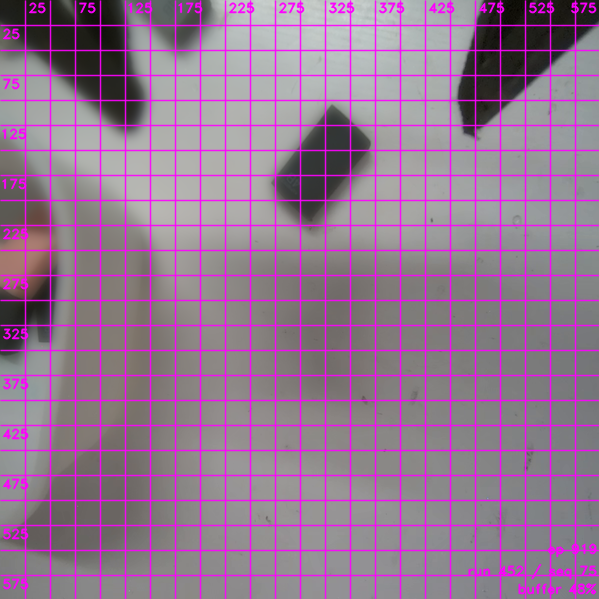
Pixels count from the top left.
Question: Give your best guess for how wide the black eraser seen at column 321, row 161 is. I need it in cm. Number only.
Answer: 2.7

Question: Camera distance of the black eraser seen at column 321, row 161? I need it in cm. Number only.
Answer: 15.8

